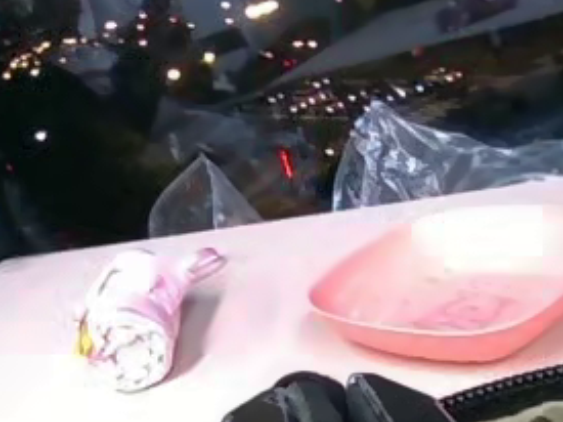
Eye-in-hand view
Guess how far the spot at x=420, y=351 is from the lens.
40.1 centimeters
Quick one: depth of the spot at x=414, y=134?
100.0 centimeters
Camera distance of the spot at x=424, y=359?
41.1 centimeters
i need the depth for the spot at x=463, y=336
37.3 centimeters
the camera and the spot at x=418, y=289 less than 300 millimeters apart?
no
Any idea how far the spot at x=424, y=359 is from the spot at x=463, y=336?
4.3 centimeters
